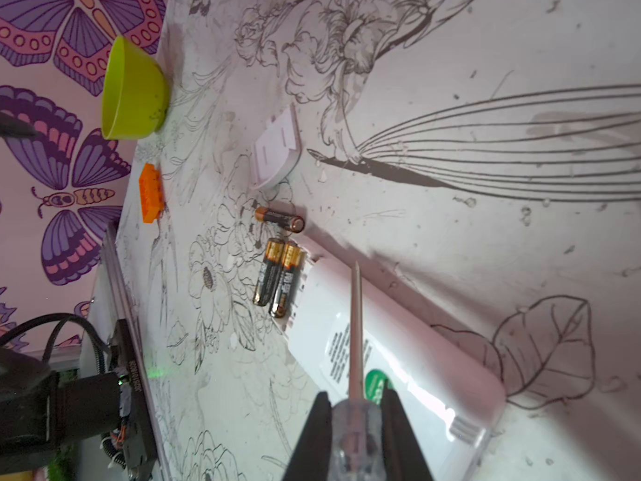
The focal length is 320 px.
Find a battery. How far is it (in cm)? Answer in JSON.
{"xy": [267, 281], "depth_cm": 19.4}
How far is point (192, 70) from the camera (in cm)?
33.9
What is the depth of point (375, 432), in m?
0.075
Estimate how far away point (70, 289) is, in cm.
59.4
